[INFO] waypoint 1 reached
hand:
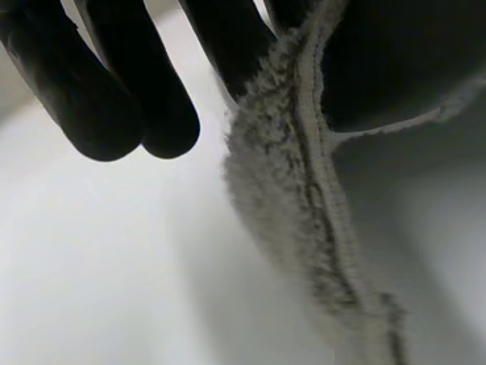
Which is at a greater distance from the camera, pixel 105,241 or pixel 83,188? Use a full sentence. Between pixel 105,241 and pixel 83,188, the greater distance from the camera belongs to pixel 83,188.
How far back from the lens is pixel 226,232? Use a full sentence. Pixel 226,232 is at a depth of 0.30 metres.
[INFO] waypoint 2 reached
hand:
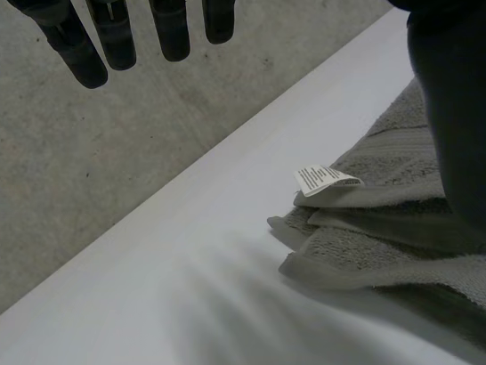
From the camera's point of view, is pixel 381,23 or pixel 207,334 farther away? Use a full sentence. Comparing pixel 207,334 with pixel 381,23, the object at greater depth is pixel 381,23.
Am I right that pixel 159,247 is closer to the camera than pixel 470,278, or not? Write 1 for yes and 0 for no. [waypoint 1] 0
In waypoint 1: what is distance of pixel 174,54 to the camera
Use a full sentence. The distance between the lens and pixel 174,54 is 0.50 metres.
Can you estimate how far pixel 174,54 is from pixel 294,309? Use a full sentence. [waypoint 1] Taking depth into account, pixel 294,309 and pixel 174,54 are 0.33 metres apart.
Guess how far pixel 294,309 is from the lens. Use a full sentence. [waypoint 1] Pixel 294,309 lies at roughly 0.25 metres from the camera.
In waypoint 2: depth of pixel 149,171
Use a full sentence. The distance between the camera and pixel 149,171 comes out to 0.65 metres.
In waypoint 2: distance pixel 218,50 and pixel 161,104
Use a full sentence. Taking depth into account, pixel 218,50 and pixel 161,104 are 0.16 metres apart.
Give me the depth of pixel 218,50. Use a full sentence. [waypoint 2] Pixel 218,50 has a depth from the camera of 0.68 metres.
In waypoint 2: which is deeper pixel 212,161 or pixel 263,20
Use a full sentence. From the camera's viewpoint, the farther of pixel 212,161 and pixel 263,20 is pixel 263,20.
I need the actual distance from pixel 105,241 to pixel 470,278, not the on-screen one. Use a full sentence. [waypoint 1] The vector from pixel 105,241 to pixel 470,278 has a length of 0.24 metres.
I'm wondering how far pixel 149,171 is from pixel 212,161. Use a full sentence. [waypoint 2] Going straight from pixel 212,161 to pixel 149,171 covers 0.13 metres.
